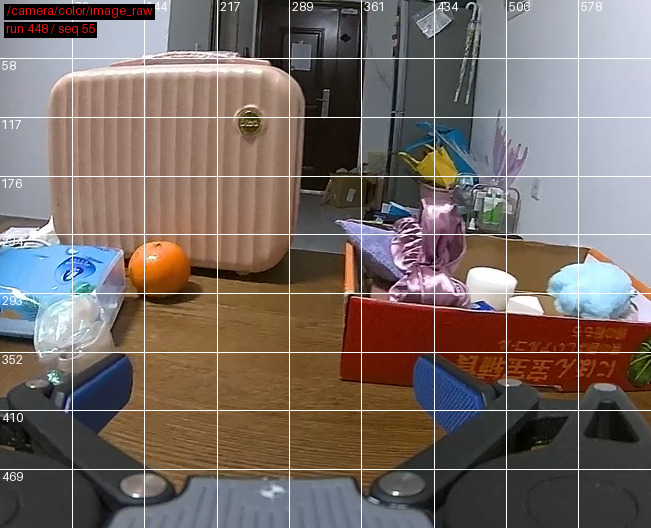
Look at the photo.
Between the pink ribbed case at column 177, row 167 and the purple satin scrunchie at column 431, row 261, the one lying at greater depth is the pink ribbed case.
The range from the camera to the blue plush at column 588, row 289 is 34.9 centimeters.
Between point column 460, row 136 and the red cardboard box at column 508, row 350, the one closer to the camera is the red cardboard box at column 508, row 350.
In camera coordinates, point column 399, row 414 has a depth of 29.8 centimeters.
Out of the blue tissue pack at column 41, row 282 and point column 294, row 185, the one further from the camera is point column 294, row 185.
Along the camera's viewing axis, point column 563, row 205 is 151.4 centimeters out.
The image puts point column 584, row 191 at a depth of 135.1 centimeters.
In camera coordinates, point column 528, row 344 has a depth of 31.0 centimeters.
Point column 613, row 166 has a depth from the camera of 116.1 centimeters.
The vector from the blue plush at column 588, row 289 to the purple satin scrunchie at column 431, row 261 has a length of 15.1 centimeters.
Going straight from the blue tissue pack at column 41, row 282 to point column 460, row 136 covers 255.1 centimeters.
